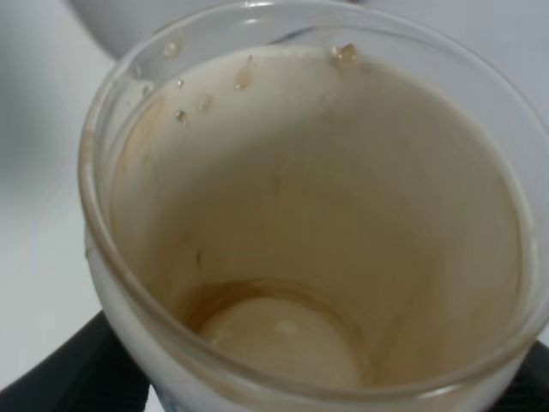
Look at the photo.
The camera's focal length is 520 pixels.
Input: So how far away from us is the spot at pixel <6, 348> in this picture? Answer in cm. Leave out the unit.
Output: 23.7
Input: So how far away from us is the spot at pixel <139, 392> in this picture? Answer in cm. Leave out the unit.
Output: 11.4
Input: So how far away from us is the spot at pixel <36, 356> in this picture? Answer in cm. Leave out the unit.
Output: 24.4
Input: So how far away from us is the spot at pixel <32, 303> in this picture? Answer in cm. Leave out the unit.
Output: 24.8
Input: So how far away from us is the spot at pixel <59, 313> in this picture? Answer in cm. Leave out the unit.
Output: 25.7
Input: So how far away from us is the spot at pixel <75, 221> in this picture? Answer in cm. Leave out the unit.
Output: 27.0
